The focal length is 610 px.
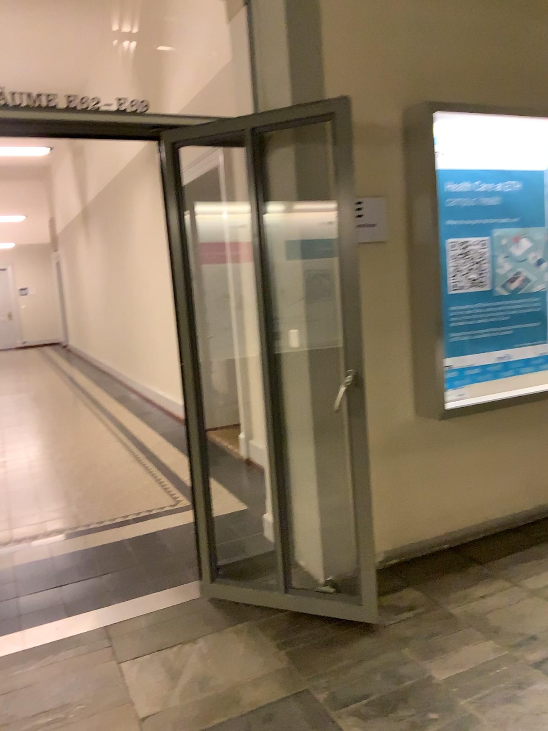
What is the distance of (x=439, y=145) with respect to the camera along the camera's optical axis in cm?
293

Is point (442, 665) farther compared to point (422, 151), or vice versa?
point (422, 151)

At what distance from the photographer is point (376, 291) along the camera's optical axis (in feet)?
9.59

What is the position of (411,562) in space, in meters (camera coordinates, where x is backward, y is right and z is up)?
(-3.06, 0.70, -1.03)

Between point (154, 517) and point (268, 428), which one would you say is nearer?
point (268, 428)

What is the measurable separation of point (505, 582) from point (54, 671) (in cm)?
197

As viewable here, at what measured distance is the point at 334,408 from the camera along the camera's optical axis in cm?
280

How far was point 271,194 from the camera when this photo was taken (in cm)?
279

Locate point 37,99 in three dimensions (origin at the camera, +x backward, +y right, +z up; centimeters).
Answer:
(-257, -100, 109)

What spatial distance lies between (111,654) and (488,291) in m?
2.45

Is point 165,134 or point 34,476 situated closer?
point 165,134

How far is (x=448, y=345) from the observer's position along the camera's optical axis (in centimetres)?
309

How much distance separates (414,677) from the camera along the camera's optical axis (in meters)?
2.19

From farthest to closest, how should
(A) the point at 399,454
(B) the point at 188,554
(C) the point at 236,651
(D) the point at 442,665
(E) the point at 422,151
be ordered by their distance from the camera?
(B) the point at 188,554, (A) the point at 399,454, (E) the point at 422,151, (C) the point at 236,651, (D) the point at 442,665

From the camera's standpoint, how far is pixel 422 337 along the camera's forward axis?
2975 mm

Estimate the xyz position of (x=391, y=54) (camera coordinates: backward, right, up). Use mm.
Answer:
(-2840, 553, 1417)

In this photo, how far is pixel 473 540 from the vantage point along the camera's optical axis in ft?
10.7

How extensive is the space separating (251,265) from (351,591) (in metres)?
1.52

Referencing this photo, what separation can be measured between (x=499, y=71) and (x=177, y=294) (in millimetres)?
2011

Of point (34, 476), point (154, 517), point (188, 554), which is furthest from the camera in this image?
point (34, 476)

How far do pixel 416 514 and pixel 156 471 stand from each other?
2325 mm

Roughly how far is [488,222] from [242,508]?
2.15 m

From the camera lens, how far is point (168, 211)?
269cm
